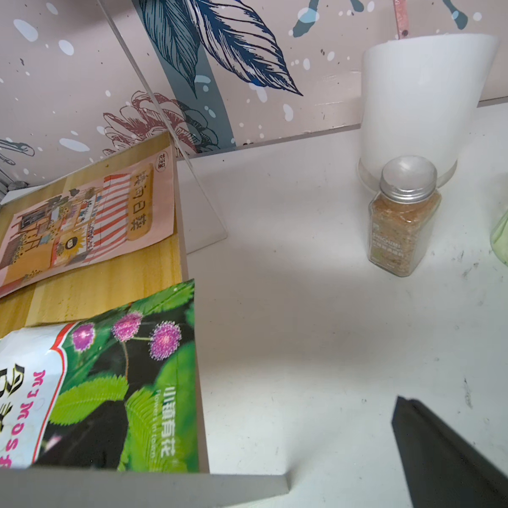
The spice jar located at <405, 203> — how long is it? No need to be exact.
Answer: 0.11 meters
The spice jar located at <405, 203>: how wide? No need to be exact.
Answer: 0.06 meters
